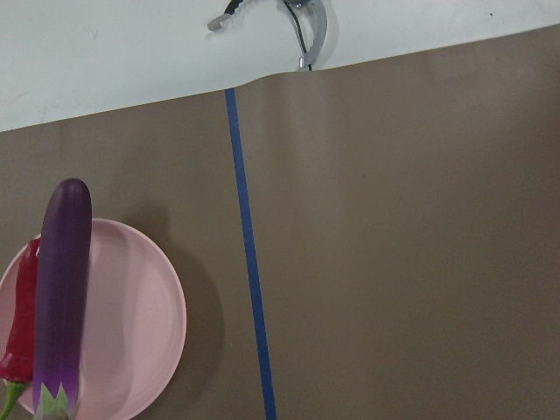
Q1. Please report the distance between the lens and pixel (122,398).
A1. approx. 39.0 cm

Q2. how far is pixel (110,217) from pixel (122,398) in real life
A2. approx. 17.9 cm

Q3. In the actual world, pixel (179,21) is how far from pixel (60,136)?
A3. approx. 23.2 cm

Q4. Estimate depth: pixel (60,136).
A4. approx. 44.3 cm

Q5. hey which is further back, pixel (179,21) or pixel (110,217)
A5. pixel (179,21)

